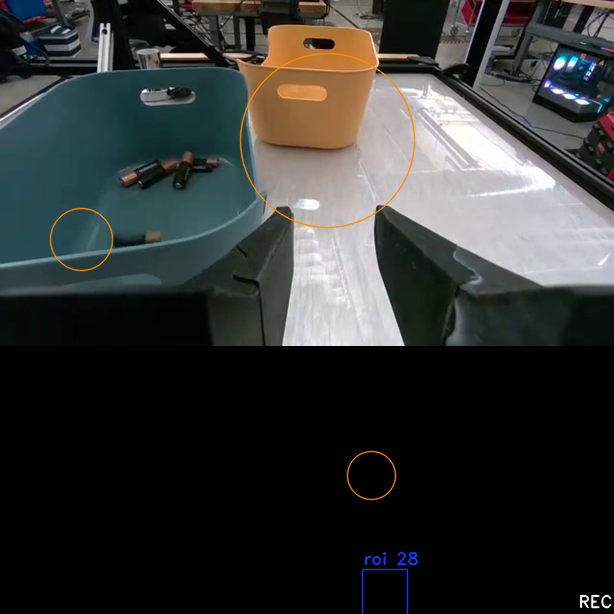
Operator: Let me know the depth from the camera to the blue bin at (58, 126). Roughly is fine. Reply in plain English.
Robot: About 29 cm from the camera.
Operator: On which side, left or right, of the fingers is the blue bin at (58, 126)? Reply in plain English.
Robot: That's left.
